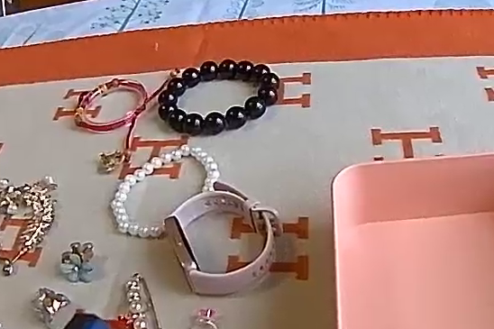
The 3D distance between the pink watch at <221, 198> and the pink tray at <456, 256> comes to 0.140 meters.
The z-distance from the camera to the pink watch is 0.323 meters.
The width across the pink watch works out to 0.060 meters.
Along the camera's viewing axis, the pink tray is 0.289 meters out.
